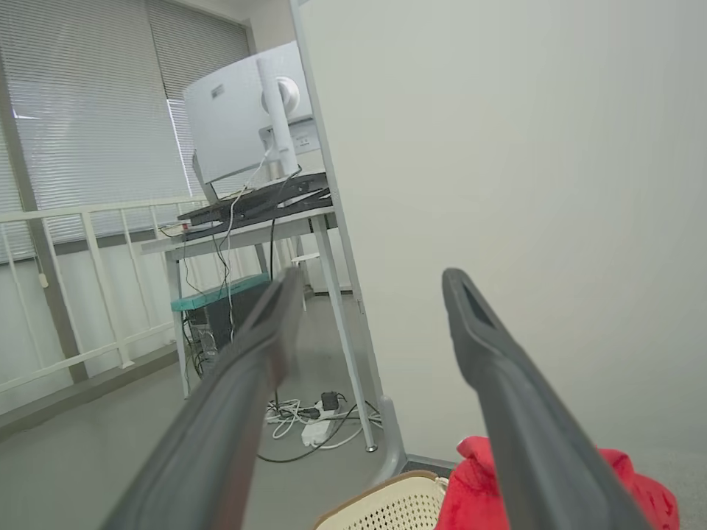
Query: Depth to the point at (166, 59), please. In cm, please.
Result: I'd say 269.3cm.
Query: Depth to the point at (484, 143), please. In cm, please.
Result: I'd say 66.6cm.
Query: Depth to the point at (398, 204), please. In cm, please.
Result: I'd say 80.3cm.
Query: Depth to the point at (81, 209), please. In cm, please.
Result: I'd say 235.6cm.
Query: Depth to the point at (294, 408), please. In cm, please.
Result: I'd say 158.1cm.
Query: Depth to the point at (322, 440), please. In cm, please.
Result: I'd say 132.3cm.
